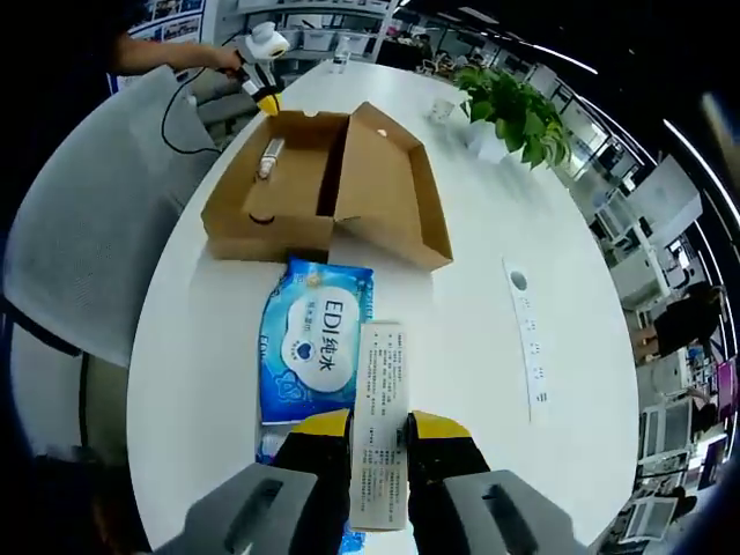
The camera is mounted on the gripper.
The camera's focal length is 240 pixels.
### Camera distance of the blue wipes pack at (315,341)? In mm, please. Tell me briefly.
About 233 mm from the camera.

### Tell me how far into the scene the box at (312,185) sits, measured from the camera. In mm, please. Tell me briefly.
Approximately 368 mm.

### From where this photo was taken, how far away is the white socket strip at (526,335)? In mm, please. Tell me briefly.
Its depth is about 352 mm.

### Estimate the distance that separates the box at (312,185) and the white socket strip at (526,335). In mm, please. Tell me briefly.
I'd say 437 mm.

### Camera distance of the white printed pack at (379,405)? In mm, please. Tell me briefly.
That's 112 mm.

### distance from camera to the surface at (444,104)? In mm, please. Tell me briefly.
It's about 591 mm away.

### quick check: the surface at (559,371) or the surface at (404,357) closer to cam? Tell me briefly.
That's the surface at (404,357).

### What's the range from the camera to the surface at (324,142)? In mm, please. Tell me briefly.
I'd estimate 406 mm.

